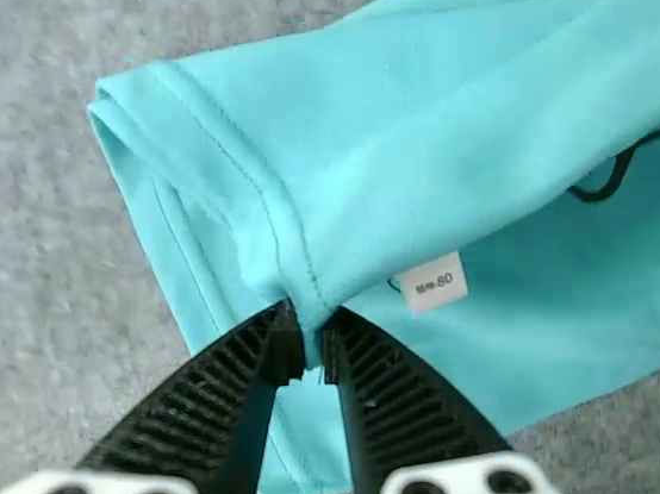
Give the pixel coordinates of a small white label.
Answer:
(429, 285)

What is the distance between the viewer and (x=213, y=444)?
0.280 feet

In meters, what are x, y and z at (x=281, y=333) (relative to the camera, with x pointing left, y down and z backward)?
(0.010, 0.018, -0.114)

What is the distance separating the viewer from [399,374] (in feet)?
0.329

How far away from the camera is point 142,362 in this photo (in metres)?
0.189

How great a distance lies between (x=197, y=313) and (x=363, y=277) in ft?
0.266

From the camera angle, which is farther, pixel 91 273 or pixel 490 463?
pixel 91 273

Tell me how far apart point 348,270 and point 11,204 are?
0.439 feet

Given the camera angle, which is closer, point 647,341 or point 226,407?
point 226,407

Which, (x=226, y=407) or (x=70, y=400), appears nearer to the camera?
(x=226, y=407)

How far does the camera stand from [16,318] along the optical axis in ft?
0.629

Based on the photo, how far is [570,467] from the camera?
0.589ft

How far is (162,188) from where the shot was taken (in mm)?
177

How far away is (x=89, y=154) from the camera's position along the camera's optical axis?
184mm

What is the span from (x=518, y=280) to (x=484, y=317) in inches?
0.61

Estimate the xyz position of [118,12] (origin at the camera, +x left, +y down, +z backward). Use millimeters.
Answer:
(71, -79, -179)

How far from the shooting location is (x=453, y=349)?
0.169 meters

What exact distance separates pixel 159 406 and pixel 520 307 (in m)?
0.115
